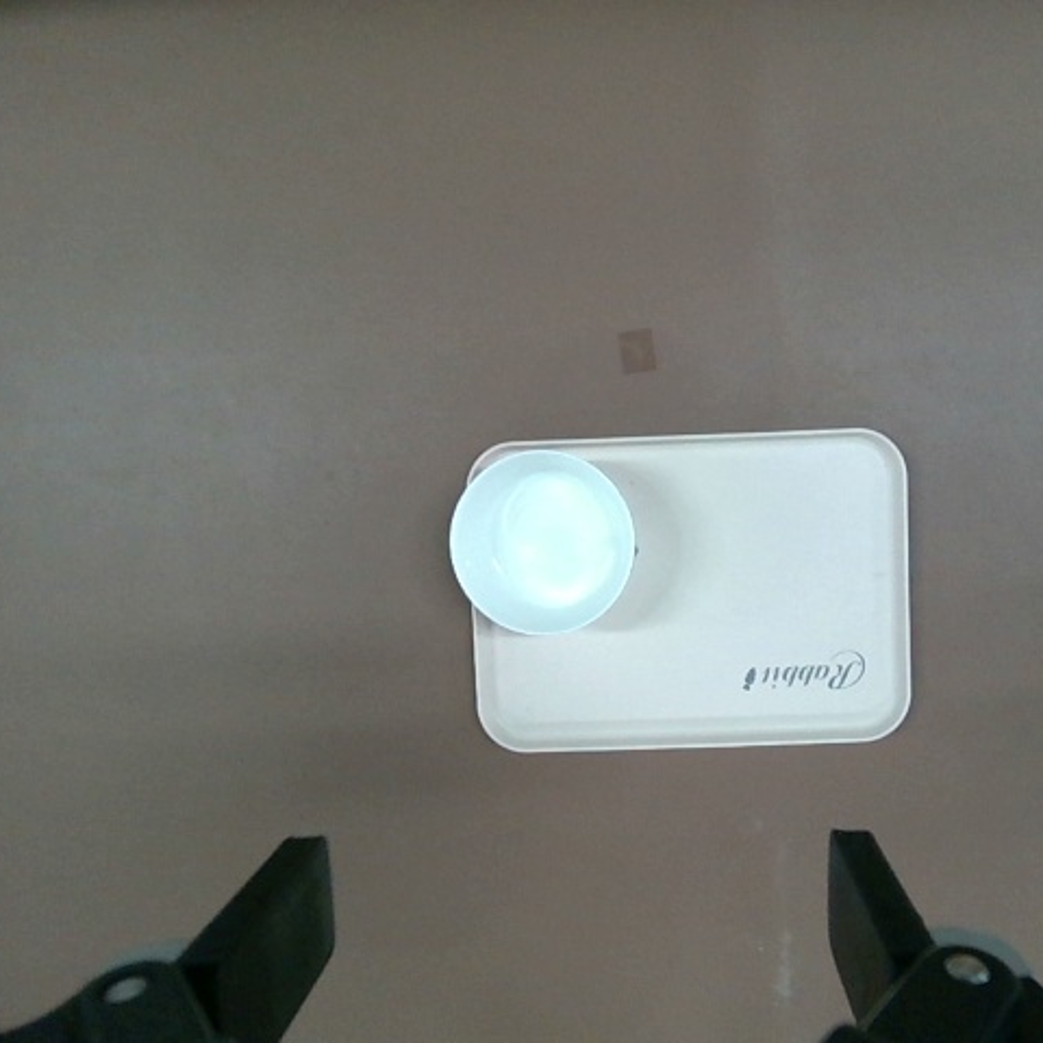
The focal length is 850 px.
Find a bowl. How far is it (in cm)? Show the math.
Location: (539, 522)
Opposite edges: (450, 542), (633, 542)
Apparent size = 633 - 450 = 183 px
Physical size ≈ 11.8 cm
Distance from the camera = focal length · physical size / apparent size = 850 · 11.8 / 183 = 54.8 cm
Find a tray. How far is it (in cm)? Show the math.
Location: (757, 629)
Opposite edges: (685, 437), (697, 746)
Apparent size = √((697 - 685)² + (746 - 437)²) = 309 px
Physical size ≈ 21.9 cm
Distance from the camera = focal length · physical size / apparent size = 850 · 21.9 / 309 = 60.2 cm
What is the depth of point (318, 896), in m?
0.146
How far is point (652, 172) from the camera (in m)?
0.581
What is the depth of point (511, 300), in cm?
58.8
